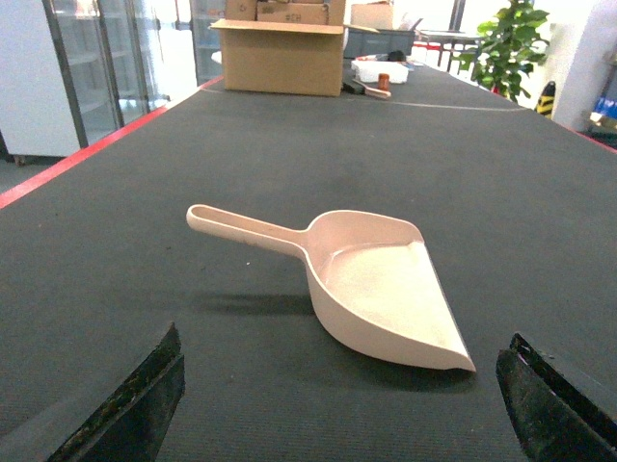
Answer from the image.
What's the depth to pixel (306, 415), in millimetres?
308 millimetres

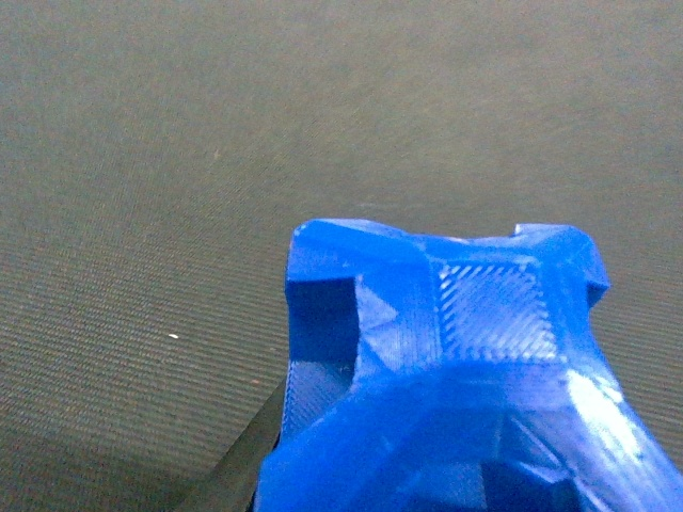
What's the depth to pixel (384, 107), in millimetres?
295 millimetres

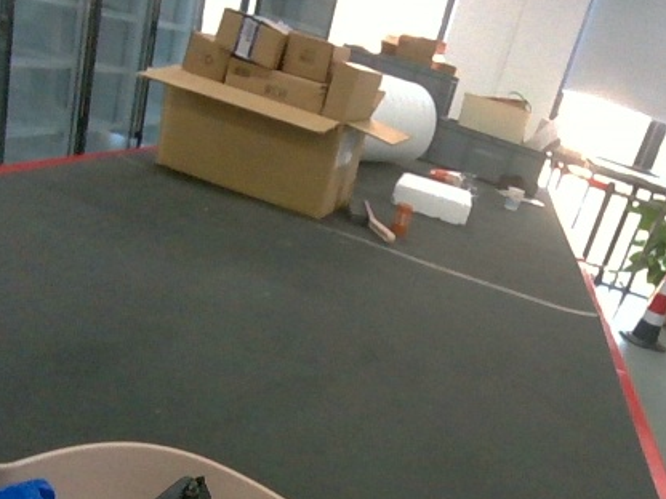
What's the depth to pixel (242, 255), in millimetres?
1257 millimetres

